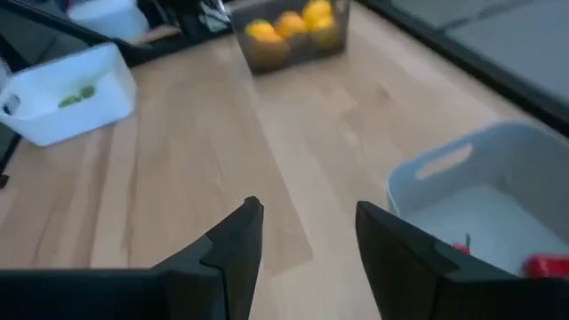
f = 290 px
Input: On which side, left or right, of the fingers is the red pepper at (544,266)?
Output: right
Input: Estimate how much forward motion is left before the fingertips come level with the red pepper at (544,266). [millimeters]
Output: 82
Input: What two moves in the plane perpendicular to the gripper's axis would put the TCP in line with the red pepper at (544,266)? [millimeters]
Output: right by 188; down by 97
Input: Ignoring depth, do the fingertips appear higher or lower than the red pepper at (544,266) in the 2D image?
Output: higher
